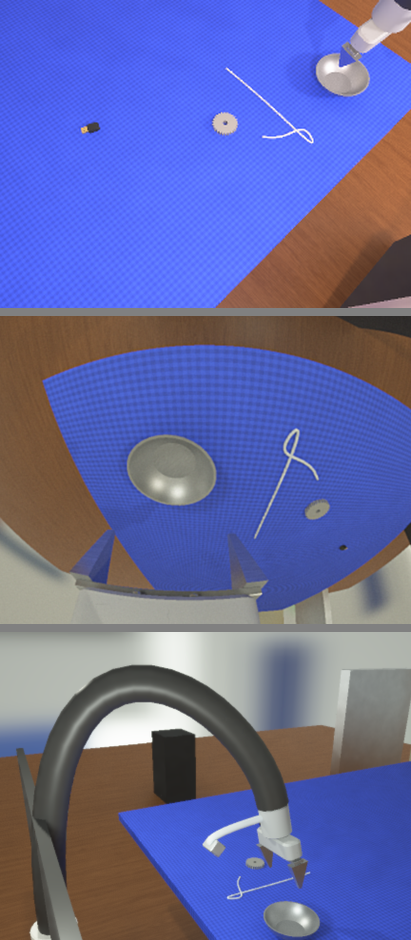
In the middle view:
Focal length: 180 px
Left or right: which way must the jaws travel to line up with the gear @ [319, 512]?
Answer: Should be right.
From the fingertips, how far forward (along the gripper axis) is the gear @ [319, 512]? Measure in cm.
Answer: Approximately 10 centimetres.
